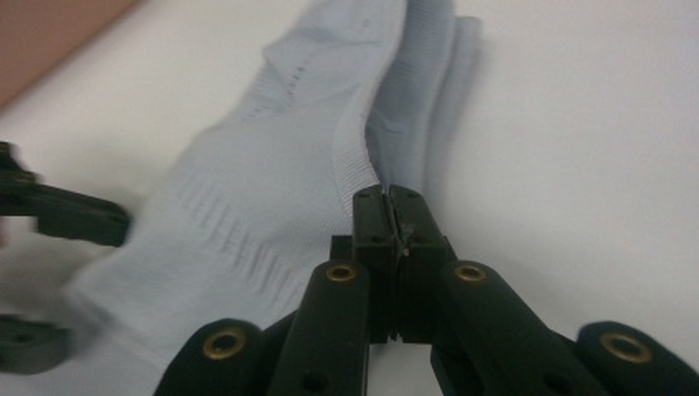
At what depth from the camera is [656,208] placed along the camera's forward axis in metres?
0.17

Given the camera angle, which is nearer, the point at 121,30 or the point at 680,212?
the point at 680,212

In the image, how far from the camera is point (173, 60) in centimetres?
31.5

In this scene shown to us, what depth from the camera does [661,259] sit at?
157mm

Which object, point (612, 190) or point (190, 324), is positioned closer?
point (190, 324)

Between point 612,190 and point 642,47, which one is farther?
point 642,47

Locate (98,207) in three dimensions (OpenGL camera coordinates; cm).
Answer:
(-11.9, -0.4, -16.9)

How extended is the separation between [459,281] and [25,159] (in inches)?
13.78

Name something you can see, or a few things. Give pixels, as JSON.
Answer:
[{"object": "cloth", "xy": [272, 190]}]

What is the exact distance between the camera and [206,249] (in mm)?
162

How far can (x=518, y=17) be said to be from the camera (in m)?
0.26

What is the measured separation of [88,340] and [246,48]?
0.24 m

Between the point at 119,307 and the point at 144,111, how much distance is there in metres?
0.18

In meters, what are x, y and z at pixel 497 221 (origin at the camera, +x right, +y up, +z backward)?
(0.075, -0.012, -0.181)

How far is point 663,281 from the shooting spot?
0.500ft

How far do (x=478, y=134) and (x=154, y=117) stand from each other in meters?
0.24

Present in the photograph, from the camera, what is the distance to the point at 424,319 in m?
0.08

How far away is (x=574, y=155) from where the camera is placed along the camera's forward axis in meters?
0.19
